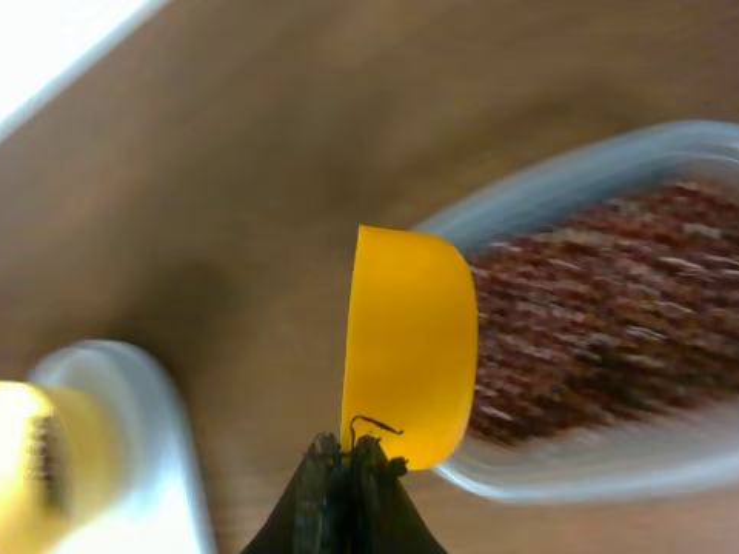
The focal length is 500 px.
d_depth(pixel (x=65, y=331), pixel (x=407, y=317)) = 31.9 cm
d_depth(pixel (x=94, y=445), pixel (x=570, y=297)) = 9.7 cm
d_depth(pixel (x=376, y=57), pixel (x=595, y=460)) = 11.3 cm
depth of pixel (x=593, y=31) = 25.9 cm
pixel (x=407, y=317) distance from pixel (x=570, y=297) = 13.4 cm
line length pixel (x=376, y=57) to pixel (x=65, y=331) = 34.9 cm
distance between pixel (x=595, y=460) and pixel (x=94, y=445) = 29.3 cm
